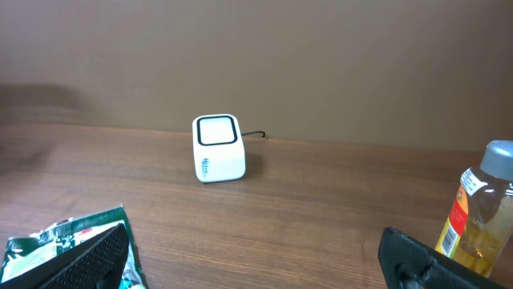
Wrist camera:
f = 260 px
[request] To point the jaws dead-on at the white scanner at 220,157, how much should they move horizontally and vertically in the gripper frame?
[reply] 62 mm left; 140 mm down
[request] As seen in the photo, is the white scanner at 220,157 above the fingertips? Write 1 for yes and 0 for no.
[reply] 1
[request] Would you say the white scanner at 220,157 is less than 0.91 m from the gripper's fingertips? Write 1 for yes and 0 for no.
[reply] 1
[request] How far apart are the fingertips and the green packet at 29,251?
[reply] 382 mm
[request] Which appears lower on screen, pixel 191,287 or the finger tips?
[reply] pixel 191,287
